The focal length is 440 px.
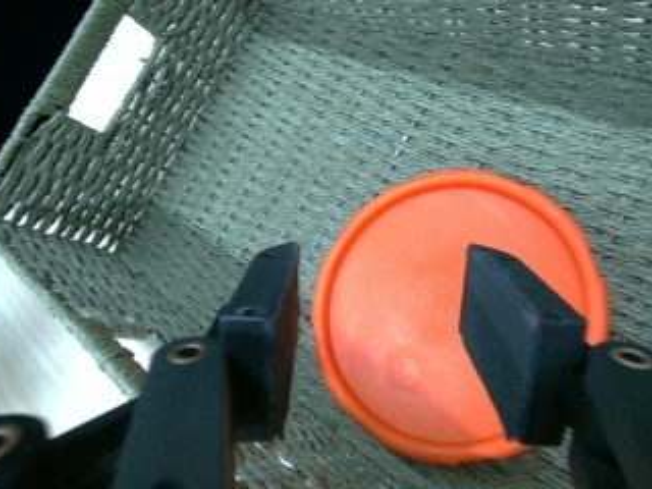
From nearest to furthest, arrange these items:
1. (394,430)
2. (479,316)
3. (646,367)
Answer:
(646,367)
(479,316)
(394,430)

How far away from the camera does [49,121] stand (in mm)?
296

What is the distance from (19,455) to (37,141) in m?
0.30

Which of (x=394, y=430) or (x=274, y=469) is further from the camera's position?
(x=394, y=430)

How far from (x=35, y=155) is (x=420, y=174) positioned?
25.3 cm

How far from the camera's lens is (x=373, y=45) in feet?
1.03

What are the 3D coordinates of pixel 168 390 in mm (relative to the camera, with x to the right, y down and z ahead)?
(-22, 20, 61)

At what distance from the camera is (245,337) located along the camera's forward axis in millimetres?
72

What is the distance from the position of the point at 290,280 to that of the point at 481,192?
0.576ft

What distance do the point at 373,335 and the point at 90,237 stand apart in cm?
24.8

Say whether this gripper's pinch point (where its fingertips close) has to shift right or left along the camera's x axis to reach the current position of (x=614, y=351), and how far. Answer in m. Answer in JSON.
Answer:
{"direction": "right", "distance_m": 0.033}

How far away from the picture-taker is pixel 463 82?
0.28m

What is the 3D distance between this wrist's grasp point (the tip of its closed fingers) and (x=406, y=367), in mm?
126

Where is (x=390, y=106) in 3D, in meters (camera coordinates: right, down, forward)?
(0.043, -0.092, 0.296)

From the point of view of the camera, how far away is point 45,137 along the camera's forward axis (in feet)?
0.98

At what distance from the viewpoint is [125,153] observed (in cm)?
34.1

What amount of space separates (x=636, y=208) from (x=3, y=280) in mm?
552

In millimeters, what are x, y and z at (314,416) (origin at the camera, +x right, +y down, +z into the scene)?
(-6, 101, 259)

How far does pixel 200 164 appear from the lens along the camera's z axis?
14.31 inches

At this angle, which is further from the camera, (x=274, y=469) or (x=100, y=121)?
(x=100, y=121)

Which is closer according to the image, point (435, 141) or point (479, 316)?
point (479, 316)

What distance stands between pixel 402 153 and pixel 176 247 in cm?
18.9

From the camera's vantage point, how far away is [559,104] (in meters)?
0.24

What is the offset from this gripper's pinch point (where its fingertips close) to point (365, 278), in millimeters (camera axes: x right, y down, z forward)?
(10, 12, 135)

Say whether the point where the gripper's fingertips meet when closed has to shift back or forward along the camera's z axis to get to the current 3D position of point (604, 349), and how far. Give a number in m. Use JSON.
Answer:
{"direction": "back", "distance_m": 0.045}

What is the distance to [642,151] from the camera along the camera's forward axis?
219 millimetres

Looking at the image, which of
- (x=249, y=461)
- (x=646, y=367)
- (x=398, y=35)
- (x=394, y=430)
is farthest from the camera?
(x=398, y=35)
